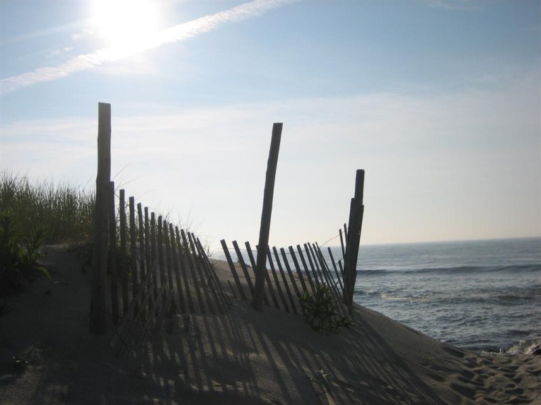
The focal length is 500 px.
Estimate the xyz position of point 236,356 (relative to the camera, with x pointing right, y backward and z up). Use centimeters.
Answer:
(-35, -518, -159)

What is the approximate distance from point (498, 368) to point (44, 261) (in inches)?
255

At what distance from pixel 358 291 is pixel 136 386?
16.6 m

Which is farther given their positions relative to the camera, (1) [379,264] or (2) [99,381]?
(1) [379,264]

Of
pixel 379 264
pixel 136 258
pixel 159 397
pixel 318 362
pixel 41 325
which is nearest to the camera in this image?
pixel 159 397

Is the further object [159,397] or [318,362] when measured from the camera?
[318,362]

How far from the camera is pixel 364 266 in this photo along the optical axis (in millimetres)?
45938

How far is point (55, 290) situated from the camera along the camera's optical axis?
5496 mm

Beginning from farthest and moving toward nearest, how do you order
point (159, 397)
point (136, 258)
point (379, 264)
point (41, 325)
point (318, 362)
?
point (379, 264) > point (136, 258) > point (318, 362) > point (41, 325) > point (159, 397)

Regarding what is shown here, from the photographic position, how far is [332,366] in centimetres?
575

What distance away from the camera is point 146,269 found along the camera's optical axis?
609 cm

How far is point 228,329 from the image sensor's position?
591 centimetres

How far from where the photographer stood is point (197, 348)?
16.7 ft

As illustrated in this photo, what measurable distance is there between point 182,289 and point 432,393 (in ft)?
10.5

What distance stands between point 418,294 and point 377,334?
12925 millimetres

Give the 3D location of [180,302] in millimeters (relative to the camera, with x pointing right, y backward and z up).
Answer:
(-1064, -5969, -1184)

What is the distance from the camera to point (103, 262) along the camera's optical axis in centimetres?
496

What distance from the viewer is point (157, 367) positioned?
4.55 m

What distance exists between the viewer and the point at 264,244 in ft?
23.2

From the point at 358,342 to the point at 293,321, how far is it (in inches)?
37.0

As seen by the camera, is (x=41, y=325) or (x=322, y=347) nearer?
(x=41, y=325)

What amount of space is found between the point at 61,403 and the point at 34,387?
32 cm

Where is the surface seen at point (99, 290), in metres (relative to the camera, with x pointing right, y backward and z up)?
(-1.67, -4.90, -0.86)
